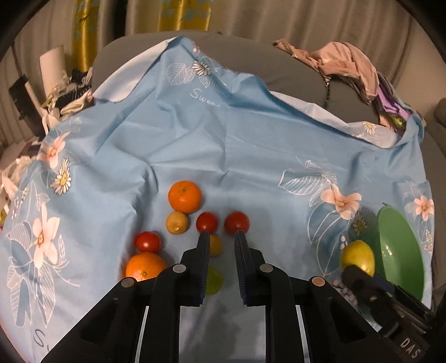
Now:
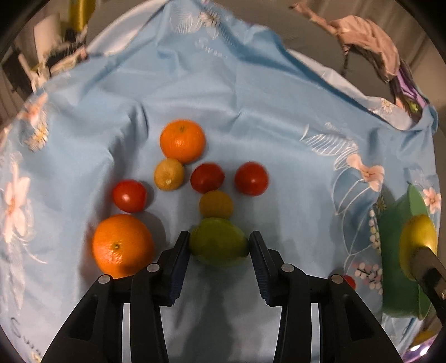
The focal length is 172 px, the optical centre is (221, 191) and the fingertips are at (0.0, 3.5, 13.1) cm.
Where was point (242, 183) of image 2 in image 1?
[229, 228]
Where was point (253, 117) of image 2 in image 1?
[238, 174]
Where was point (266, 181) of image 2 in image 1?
[247, 225]
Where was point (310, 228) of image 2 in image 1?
[286, 256]
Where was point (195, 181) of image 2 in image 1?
[196, 225]
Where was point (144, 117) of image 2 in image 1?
[154, 176]
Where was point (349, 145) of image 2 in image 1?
[323, 182]
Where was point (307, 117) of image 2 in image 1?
[287, 161]
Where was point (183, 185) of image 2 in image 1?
[187, 230]
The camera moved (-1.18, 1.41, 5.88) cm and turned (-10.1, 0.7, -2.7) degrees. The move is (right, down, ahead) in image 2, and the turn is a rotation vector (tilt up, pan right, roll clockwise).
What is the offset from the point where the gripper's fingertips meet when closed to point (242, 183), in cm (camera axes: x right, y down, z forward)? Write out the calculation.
Match in image 1: (229, 228)
Lens distortion: small
Without the rotation = (229, 228) rotated by (10.1, -0.7, 2.7) degrees = (226, 197)
Disparity in x = 226 - 242 = -16 px
Pixels from centre = 226 - 221 = 5 px
Depth = (focal length * move right - pixels from centre * move ahead) / disparity = (172 * (-1.18) - 5 * 5.88) / (-16) = (-202.96 - 29.4) / (-16) = -232.36 / (-16) = 14.5 cm
Right of the camera = (x - centre x) * depth / focal length = (242 - 221) * 14.5 / 172 = 1.8 cm
Down from the camera = (y - centre y) * depth / focal length = (183 - 191) * 14.5 / 172 = -0.7 cm
Offset = (right, down, depth) - fingertips = (1.8, -0.7, 14.5) - (0.0, 3.5, 13.1) = (1.8, -4.2, 1.4) cm
If I closed now, would that point be between the fingertips? no
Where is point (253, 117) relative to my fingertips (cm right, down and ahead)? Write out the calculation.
Match in image 1: (238, 174)
Lens distortion: too large to triangulate
Depth by eye ~ 16.8 cm
Right of the camera ~ 3.3 cm
Down from the camera ~ -7.8 cm
Offset = (right, down, depth) - fingertips = (3.3, -7.8, 16.8) - (0.0, 3.5, 13.1) = (3.3, -11.3, 3.7) cm
If I closed now, would that point be between the fingertips? no
